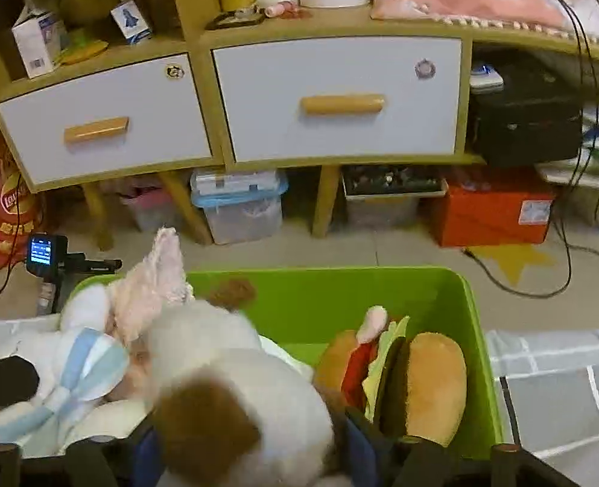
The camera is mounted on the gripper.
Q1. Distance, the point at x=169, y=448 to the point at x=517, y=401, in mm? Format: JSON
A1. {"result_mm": 233}

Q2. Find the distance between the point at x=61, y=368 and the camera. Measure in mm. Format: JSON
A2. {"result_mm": 162}

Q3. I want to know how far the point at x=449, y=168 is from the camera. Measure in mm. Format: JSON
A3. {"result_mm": 800}

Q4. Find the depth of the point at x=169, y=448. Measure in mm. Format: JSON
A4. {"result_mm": 108}

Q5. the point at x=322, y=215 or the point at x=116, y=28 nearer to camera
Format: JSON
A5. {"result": "point at x=116, y=28"}

